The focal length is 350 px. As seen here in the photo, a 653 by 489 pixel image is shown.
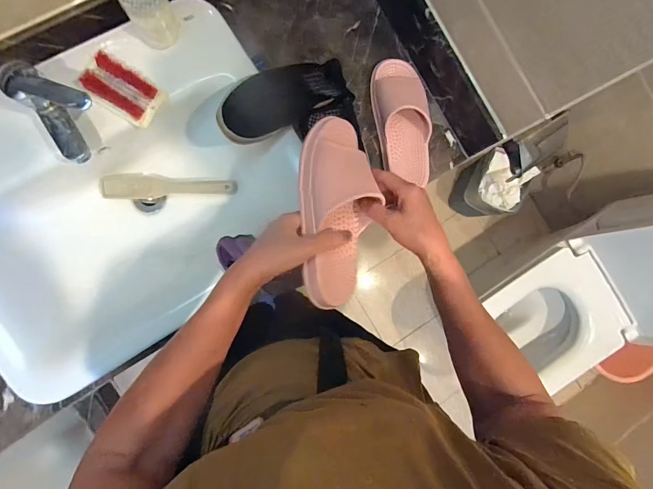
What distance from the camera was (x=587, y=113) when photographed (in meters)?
0.962

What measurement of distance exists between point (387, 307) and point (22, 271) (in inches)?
38.49

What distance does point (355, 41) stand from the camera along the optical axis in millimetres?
624

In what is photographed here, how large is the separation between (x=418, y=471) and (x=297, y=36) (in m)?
0.640

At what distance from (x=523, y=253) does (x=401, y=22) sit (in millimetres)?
924

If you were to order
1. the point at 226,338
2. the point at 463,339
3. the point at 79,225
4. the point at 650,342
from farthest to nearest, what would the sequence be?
1. the point at 650,342
2. the point at 79,225
3. the point at 463,339
4. the point at 226,338

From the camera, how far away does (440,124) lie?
647mm

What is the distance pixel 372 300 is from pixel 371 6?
85.7cm

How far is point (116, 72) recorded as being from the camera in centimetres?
45.7

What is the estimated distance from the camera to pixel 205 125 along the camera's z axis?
550 millimetres

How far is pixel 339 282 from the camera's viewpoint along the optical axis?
44.1 centimetres

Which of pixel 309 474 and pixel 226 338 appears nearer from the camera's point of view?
pixel 309 474

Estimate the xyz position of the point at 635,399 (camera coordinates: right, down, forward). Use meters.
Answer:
(0.907, 0.455, 1.013)

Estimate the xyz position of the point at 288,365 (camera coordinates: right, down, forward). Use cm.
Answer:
(-4.5, 14.2, 40.2)

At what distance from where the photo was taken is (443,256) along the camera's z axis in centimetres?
40.4

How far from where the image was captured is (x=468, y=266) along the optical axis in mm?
1269

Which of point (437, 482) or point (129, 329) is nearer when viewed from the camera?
point (437, 482)

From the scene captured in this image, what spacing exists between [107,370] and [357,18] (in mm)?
700

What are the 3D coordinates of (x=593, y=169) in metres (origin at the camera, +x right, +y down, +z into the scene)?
(0.754, -0.213, 0.976)

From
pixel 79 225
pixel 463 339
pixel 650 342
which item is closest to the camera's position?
pixel 463 339

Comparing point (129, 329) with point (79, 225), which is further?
point (79, 225)

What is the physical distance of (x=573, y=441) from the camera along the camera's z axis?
27.3cm

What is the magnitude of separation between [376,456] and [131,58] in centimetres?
56.1
